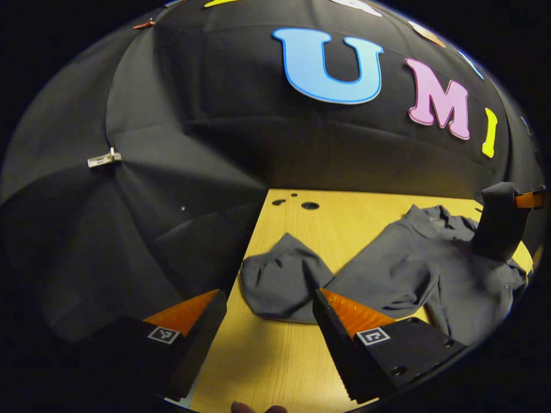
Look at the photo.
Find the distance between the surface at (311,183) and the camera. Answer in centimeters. 62.2
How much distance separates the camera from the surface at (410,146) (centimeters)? 47.3
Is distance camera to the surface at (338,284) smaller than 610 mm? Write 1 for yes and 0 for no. 1
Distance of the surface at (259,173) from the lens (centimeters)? 60.2
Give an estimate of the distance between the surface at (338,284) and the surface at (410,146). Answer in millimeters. 569
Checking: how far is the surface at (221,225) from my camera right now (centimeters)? 60.4
